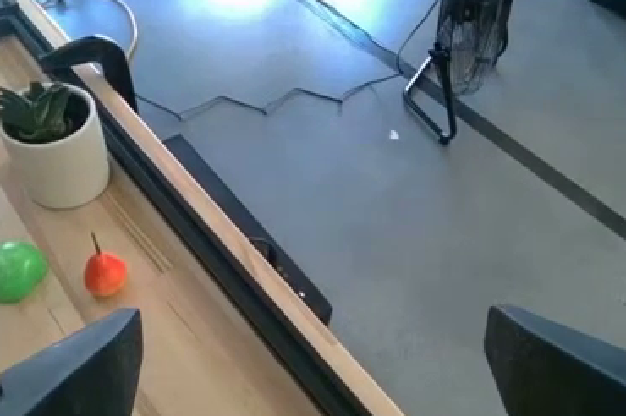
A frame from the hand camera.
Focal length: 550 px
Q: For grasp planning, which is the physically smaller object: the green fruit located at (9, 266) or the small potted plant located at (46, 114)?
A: green fruit
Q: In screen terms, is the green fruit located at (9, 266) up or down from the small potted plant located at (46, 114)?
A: down
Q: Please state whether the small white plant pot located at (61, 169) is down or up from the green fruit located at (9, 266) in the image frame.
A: up
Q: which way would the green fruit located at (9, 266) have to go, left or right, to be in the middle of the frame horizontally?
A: right
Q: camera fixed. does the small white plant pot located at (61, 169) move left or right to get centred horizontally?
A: right
